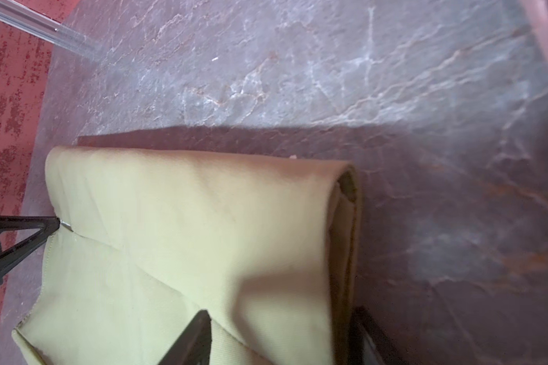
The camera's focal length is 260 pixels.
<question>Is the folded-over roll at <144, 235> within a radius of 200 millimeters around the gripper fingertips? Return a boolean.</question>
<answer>true</answer>
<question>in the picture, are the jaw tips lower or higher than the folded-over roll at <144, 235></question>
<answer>lower</answer>
